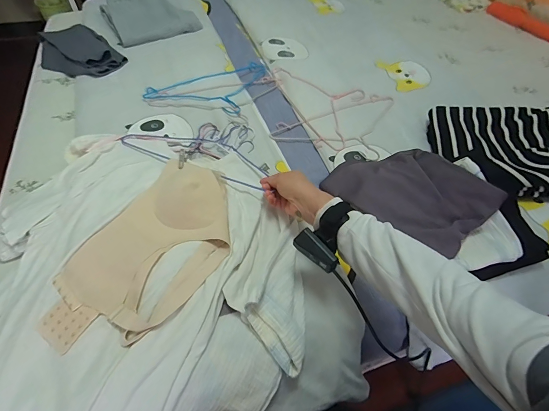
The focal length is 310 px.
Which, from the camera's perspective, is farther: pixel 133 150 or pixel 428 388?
pixel 133 150

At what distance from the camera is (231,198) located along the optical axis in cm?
59.2

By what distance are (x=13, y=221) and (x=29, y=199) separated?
0.200 feet

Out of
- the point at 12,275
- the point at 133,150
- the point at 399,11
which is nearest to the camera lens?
the point at 12,275

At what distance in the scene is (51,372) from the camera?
17.62 inches

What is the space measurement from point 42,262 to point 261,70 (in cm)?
76.7

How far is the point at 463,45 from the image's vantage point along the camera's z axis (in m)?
1.16

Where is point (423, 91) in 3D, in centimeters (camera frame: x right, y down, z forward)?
(43.7, -33.4, 89.9)

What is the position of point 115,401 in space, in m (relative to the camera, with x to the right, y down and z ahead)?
(-0.216, 0.266, 0.427)

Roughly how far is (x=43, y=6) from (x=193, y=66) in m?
1.87

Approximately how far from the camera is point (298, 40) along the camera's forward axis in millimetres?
1031

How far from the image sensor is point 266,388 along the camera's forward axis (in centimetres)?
46.5

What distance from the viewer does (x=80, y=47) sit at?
0.96 metres

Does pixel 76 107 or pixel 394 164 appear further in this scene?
pixel 76 107

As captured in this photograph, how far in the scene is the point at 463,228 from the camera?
22.99 inches

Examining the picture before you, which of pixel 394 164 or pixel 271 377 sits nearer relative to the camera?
pixel 271 377

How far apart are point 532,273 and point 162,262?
0.69 m

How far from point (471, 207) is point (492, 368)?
394 millimetres

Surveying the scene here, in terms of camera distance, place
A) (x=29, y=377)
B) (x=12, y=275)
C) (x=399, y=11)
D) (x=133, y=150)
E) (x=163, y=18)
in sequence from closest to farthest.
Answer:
(x=29, y=377)
(x=12, y=275)
(x=133, y=150)
(x=163, y=18)
(x=399, y=11)

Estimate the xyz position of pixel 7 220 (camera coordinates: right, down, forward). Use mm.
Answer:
(-504, 28, 590)

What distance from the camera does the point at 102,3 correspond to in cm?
112.5

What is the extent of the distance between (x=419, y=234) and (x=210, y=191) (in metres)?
0.39

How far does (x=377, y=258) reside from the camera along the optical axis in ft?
1.31
